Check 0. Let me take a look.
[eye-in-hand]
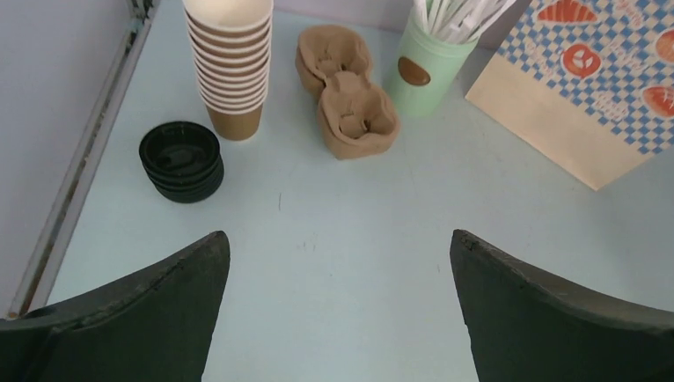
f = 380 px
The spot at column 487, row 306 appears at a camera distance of 11.0cm.
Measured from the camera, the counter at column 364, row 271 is 50.5cm away.
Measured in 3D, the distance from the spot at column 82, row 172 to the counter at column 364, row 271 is 43.1cm.
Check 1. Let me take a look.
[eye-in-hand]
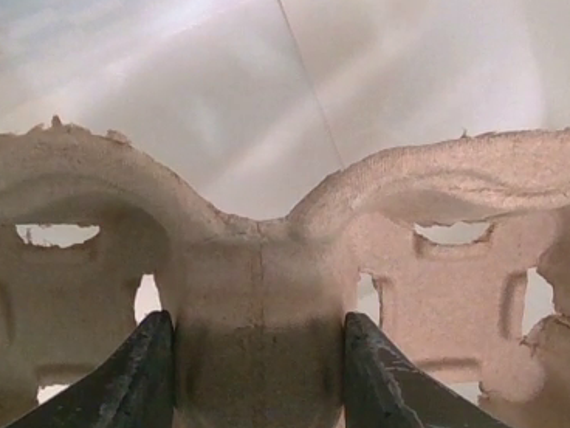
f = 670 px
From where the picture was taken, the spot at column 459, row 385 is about 18.7cm away.
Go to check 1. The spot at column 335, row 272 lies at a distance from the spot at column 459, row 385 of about 7.2cm.
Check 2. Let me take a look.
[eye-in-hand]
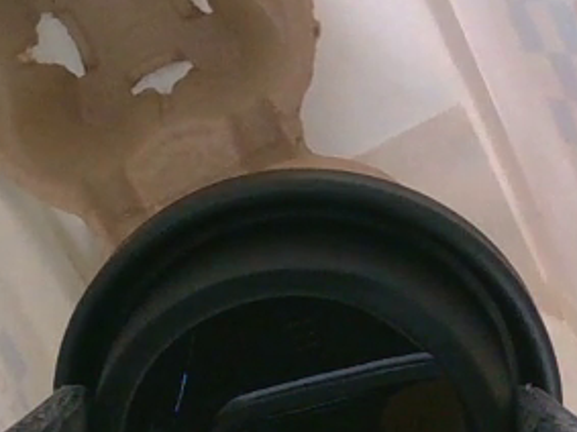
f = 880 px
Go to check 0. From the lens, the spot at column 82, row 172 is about 55.2cm away.
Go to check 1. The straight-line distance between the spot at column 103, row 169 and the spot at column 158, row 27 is 21.1cm.
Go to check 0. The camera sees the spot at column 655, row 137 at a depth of 53.2cm.
